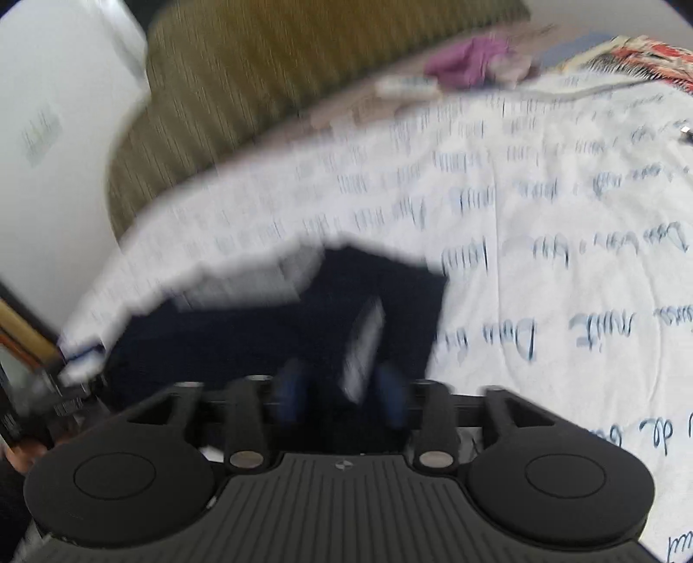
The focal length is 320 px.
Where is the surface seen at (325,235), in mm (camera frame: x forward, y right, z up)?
(302, -17, 51)

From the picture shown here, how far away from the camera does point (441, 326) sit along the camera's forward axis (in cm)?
19.1

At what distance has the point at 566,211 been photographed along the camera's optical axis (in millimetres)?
192

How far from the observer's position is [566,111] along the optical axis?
0.859 ft

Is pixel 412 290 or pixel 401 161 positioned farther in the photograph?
pixel 401 161

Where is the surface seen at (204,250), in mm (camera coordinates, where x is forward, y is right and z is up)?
(412, -191, 54)

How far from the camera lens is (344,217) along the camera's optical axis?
0.309 m

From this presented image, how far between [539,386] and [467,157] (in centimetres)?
23.1

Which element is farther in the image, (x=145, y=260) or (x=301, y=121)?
(x=301, y=121)

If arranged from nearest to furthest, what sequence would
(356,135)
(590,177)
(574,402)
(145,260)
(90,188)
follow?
(574,402), (590,177), (356,135), (145,260), (90,188)

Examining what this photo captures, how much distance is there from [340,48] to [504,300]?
40.94 inches

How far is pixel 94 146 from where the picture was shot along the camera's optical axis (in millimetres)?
688

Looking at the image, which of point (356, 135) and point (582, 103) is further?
point (356, 135)

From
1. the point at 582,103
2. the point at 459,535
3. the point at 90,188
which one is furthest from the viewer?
the point at 90,188

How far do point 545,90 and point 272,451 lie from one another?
0.481m

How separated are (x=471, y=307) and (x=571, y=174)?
0.158 meters

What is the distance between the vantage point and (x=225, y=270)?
347 millimetres

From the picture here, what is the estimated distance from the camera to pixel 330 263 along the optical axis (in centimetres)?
26.6

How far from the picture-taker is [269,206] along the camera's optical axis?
1.295 ft

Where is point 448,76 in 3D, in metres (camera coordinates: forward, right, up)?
(0.554, 0.225, 0.455)

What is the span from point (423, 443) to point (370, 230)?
0.760ft

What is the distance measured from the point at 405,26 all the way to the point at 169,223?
3.441ft

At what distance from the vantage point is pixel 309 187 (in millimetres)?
379
